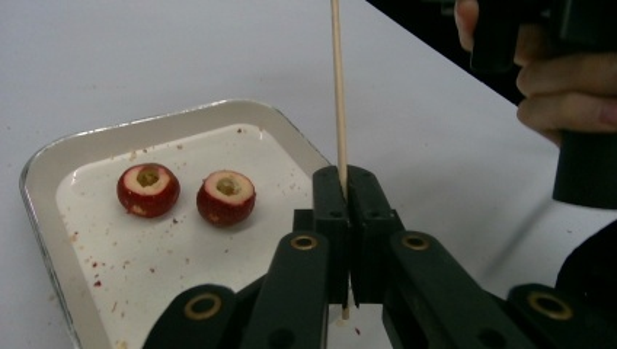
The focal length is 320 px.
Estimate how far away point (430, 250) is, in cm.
6.6
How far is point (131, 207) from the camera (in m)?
0.157
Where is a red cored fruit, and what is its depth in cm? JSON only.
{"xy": [149, 185], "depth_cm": 16.1}
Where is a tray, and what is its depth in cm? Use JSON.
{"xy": [125, 259], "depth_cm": 15.0}
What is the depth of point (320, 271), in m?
0.061
